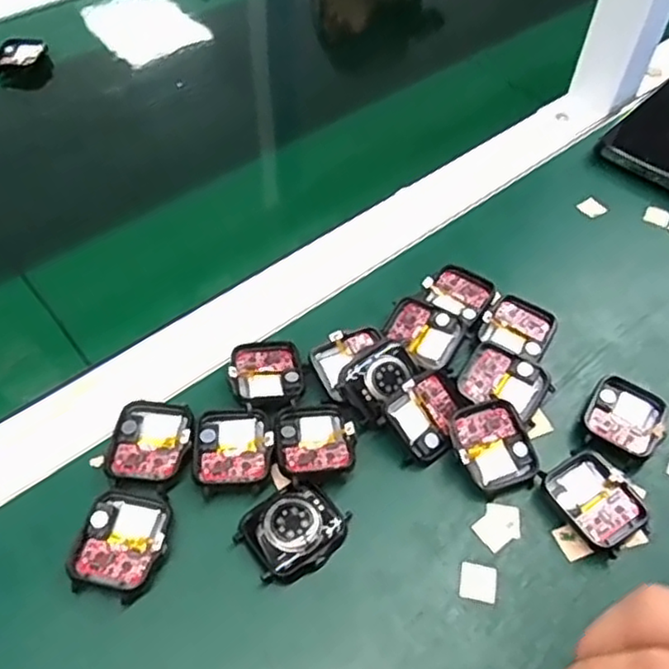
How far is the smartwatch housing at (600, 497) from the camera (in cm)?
31.8
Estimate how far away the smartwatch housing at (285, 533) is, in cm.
30.4
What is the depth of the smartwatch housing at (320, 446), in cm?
33.0
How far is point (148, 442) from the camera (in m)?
0.324
